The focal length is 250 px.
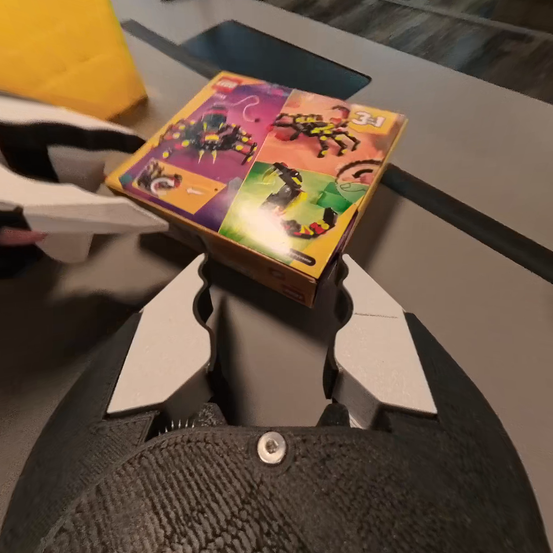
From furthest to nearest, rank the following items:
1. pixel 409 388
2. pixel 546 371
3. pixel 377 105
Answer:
pixel 377 105
pixel 546 371
pixel 409 388

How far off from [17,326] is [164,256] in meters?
0.109

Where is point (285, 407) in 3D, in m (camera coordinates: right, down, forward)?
(0.005, 0.073, 0.138)

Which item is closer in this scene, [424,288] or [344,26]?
[424,288]

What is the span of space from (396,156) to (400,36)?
2.284m

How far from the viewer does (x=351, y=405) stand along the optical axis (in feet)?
0.227

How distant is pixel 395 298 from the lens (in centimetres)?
16.1

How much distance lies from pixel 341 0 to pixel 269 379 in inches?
120.22

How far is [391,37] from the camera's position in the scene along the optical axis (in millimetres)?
1716

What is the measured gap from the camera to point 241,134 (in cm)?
17.1

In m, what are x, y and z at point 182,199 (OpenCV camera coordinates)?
(-0.057, -0.047, 0.151)

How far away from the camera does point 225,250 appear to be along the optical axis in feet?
0.490

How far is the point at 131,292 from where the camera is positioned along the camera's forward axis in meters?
0.176

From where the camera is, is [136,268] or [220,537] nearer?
[220,537]

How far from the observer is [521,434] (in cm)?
12.6

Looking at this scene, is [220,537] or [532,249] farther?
[532,249]

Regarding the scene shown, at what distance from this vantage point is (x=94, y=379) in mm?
67

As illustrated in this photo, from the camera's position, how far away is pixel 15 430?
14.2 cm

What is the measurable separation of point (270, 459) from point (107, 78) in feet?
1.148

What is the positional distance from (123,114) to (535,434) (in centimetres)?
42.5

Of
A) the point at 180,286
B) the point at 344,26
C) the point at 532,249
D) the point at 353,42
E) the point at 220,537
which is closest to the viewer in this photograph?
the point at 220,537

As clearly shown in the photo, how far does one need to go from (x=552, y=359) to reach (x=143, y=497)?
0.666ft

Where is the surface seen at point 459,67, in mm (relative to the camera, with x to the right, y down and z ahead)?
(1103, -1260, 1499)
